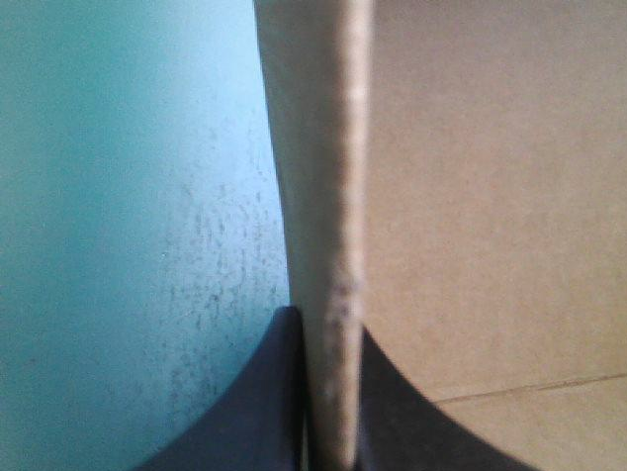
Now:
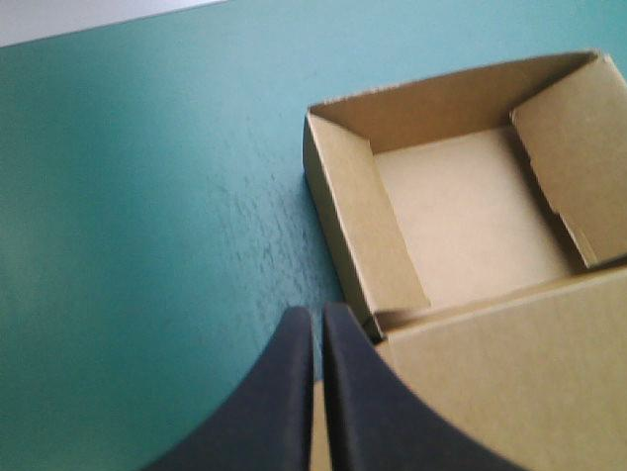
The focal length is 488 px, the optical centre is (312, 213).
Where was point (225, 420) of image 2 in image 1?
on the gripper
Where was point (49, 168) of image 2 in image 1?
out of view
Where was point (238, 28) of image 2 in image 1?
out of view
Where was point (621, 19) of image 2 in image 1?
out of view
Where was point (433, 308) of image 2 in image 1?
hidden
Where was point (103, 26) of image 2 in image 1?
out of view
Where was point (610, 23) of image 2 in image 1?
out of view
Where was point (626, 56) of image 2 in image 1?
out of view
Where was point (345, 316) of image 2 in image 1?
on the gripper
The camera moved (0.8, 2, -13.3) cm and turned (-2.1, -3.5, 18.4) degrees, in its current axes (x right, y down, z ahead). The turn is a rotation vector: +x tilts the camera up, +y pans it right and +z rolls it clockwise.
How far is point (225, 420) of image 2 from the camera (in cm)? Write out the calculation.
Match in image 1: it moves with the camera, so can't triangulate
Depth by eye ≈ 7.2 cm
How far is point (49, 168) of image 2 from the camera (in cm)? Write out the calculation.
Match in image 1: out of view, so can't triangulate
Depth by eye ≈ 50.2 cm
